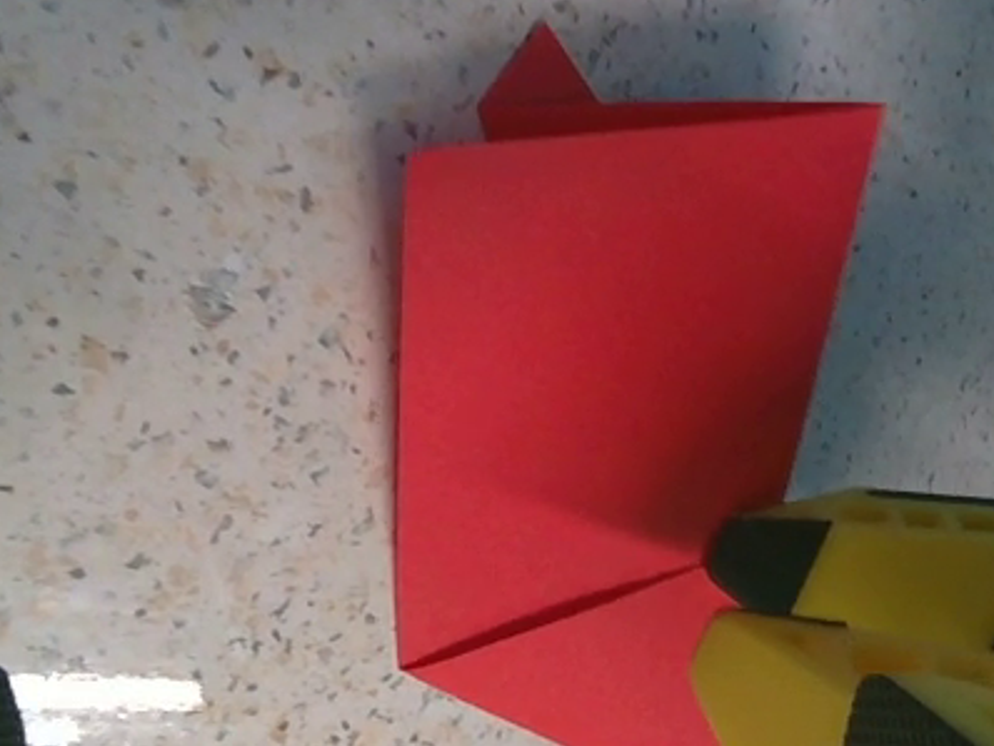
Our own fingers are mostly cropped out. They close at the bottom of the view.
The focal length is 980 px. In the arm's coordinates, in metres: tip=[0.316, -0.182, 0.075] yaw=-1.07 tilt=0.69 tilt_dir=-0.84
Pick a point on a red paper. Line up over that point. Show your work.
Red paper: pixel (620, 268)
Going straight down, the gripper lands at: (153, 485)
Offset right in the image: about 0.079 m
Offset up in the image: about 0.023 m
Image right, in the arm's axes = (cos(yaw), sin(yaw)) = (cos(-1.07), sin(-1.07)) = (0.480, -0.877)
Image up, in the arm's axes = (-sin(yaw), cos(yaw)) = (0.877, 0.480)
Move = offset right * image right + offset up * image up = 0.079 * (0.480, -0.877) + 0.023 * (0.877, 0.480) = (0.058, -0.058) m
Goal = tip + move = (0.316, -0.182) + (0.058, -0.058) = (0.374, -0.240) m
Distance to move = sqrt(0.058^2 + (-0.058)^2) = 0.082 m
Lined up to begin with (within 0.02 m)? 0.082 >= 0.02, so no
